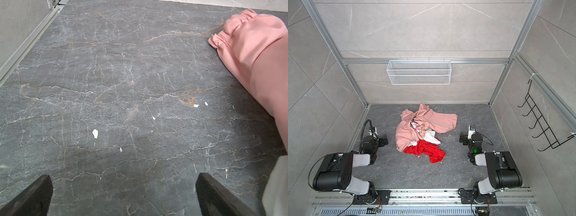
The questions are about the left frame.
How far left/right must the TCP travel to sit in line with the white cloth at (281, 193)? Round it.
right 13 centimetres
